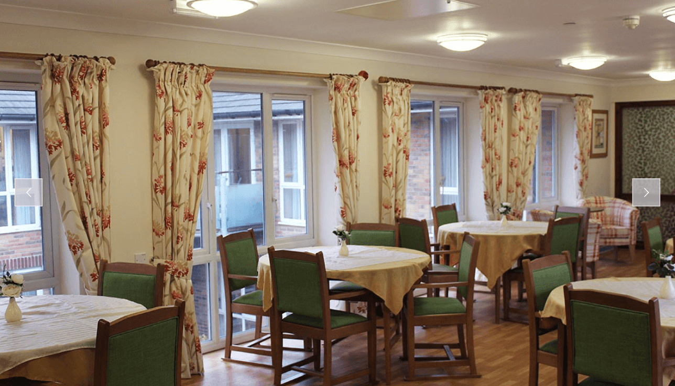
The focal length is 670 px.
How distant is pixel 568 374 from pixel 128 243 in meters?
3.08

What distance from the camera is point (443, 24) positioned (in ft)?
16.9

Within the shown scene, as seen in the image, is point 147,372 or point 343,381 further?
point 343,381

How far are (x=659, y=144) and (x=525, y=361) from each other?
662 centimetres

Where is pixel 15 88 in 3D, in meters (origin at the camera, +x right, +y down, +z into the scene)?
(-2.16, -0.70, 4.50)

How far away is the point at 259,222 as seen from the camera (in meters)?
6.04

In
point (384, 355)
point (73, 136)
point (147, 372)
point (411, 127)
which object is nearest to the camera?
point (147, 372)

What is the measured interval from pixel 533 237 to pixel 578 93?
428 cm

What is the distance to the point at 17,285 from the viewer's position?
11.2 feet

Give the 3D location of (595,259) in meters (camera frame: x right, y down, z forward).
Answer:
(3.08, 0.79, 8.00)

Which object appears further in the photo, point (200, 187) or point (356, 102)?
point (356, 102)

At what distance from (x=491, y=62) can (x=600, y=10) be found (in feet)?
9.77

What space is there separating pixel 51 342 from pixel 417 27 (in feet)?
11.8

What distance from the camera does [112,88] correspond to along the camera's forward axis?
4.71m

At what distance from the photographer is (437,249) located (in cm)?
682

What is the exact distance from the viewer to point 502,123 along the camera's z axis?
806 cm

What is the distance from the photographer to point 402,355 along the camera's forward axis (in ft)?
17.5

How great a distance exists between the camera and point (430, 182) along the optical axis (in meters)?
7.80

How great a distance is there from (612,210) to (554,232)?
4.24 metres

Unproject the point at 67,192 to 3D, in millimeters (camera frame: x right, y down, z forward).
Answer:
(-1763, -5, 4375)

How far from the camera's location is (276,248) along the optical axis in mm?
6176

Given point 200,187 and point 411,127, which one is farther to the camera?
point 411,127

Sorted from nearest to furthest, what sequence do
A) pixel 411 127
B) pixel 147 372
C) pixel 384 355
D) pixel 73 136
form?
pixel 147 372, pixel 73 136, pixel 384 355, pixel 411 127
